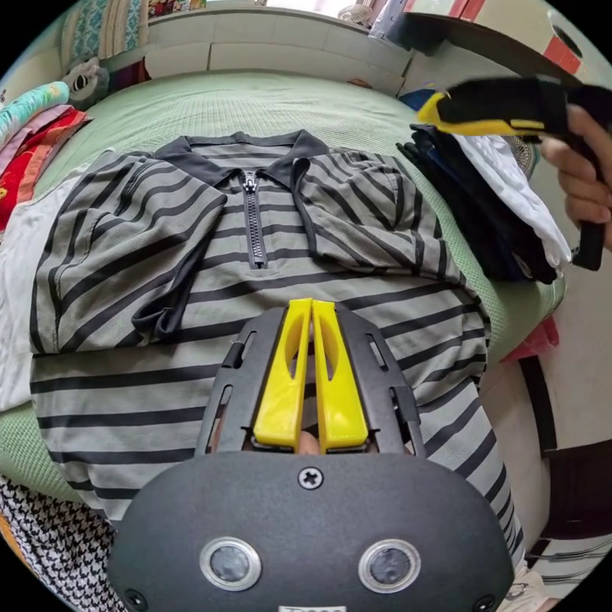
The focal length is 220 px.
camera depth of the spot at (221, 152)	30.5 centimeters
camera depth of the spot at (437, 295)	23.8 centimeters
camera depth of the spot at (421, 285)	24.2 centimeters
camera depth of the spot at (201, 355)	18.5 centimeters
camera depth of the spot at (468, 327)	23.4 centimeters
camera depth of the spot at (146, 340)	16.7 centimeters
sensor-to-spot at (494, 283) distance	30.4 centimeters
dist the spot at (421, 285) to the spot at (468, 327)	8.8 centimeters
